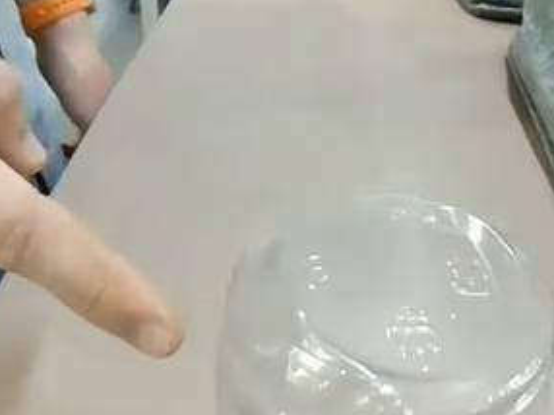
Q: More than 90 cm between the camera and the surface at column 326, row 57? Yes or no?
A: no
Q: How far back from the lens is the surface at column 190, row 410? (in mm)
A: That's 227 mm.
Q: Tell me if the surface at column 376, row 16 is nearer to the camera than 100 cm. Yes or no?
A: yes
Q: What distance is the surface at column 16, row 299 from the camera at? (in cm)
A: It's roughly 27.4 cm from the lens.
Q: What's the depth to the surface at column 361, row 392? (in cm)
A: Depth: 10.2 cm.
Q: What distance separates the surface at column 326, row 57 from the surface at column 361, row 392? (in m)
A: ~0.387 m
